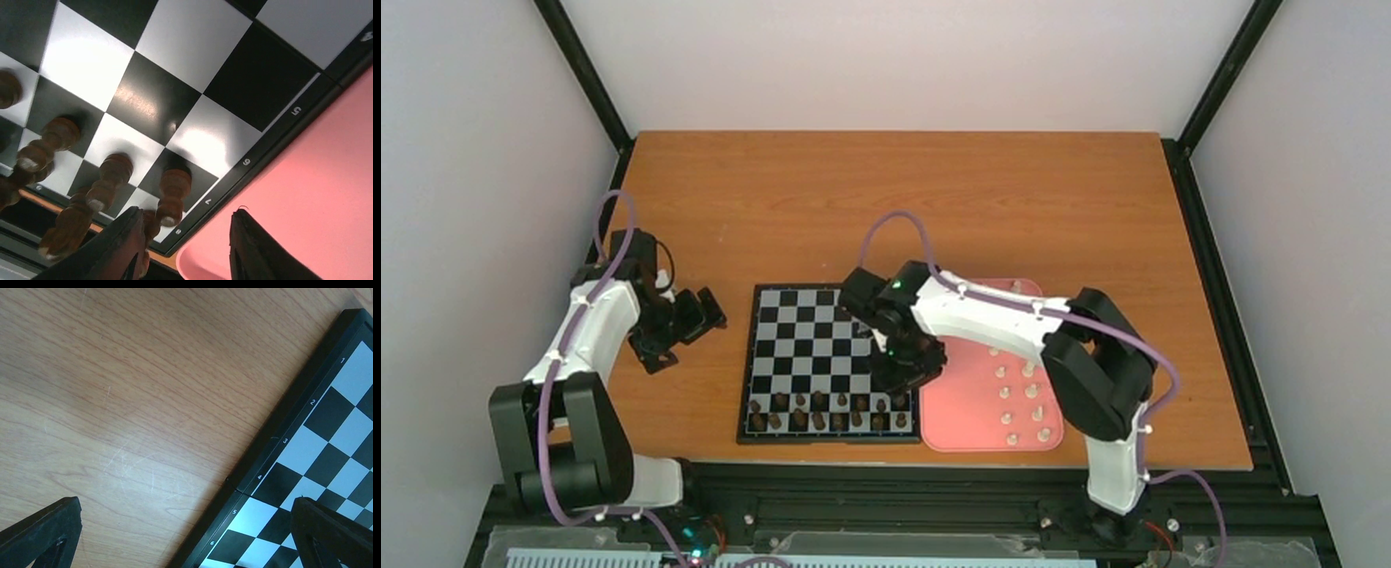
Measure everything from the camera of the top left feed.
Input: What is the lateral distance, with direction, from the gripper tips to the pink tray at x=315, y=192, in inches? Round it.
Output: 3 in right
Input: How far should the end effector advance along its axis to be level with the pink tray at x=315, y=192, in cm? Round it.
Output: 3 cm
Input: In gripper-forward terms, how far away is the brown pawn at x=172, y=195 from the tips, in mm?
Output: 11 mm
